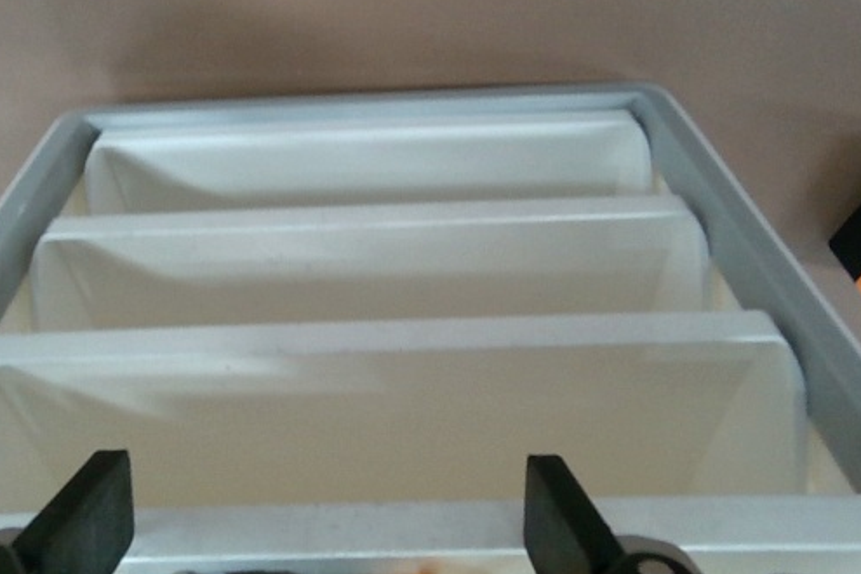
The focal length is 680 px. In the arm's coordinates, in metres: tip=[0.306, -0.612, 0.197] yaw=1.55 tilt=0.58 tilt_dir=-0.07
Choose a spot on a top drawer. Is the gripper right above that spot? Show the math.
Top drawer: pixel (385, 527)
Going straight down, the gripper lands at: (330, 490)
Gap right in the image ≈ 0.013 m
Gap up in the image ≈ -0.002 m
Image right, in the arm's axes = (cos(yaw), sin(yaw)) = (cos(1.55), sin(1.55)) = (0.021, 1.000)
Image up, in the arm's axes = (-sin(yaw), cos(yaw)) = (-1.000, 0.021)
Move = gap right * image right + gap up * image up = 0.013 * (0.021, 1.000) + (-0.002) * (-1.000, 0.021) = (0.002, 0.013) m
Target = tip + move = (0.306, -0.612) + (0.002, 0.013) = (0.308, -0.599) m
Distance to move = sqrt(0.002^2 + 0.013^2) = 0.013 m
Lined up (within 0.02 m)? 0.013 < 0.02, so yes
